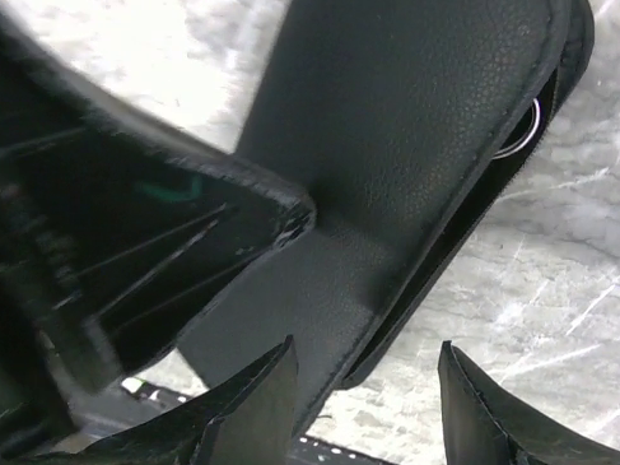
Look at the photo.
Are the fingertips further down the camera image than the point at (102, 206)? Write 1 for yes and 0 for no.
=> 1.
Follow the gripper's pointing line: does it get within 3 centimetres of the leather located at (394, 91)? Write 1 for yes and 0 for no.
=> 0
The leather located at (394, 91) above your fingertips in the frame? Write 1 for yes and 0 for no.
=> 1.
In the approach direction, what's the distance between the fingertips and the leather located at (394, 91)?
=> Along the gripper's pointing direction, the leather located at (394, 91) lies ahead of the fingertips by 6.0 centimetres.
